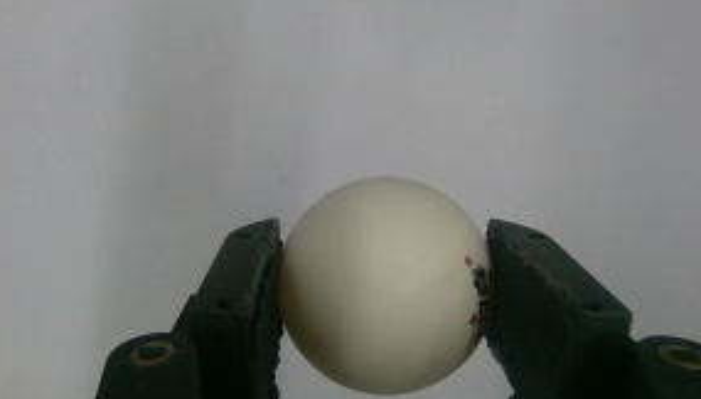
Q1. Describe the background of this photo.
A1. A plain, pale grey surface

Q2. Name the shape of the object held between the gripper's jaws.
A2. Round, like a sphere

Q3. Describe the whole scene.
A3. A dark two-jawed gripper holds a smooth, off-white ball between its jaws. The ball has small red and black marks near its right edge. Behind it is a plain, pale grey background.

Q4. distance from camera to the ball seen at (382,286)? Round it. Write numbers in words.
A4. Three inches

